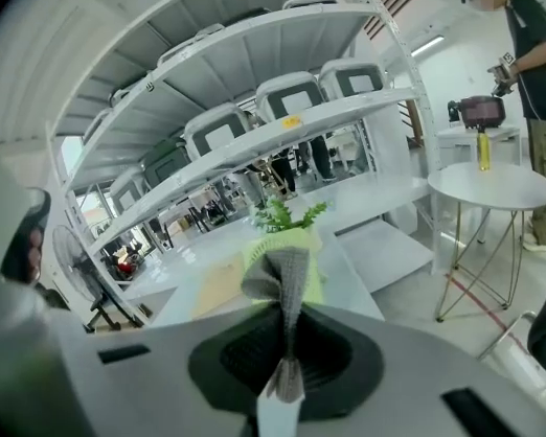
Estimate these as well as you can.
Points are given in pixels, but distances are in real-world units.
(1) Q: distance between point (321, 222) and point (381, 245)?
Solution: Best guess: 65.5 cm.
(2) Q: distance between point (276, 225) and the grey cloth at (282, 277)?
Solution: Best guess: 31.9 cm.
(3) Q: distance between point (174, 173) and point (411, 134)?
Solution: Best guess: 489.5 cm.
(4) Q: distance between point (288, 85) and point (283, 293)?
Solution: Best guess: 79.0 cm.
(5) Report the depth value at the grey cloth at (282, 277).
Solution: About 9.6 cm.
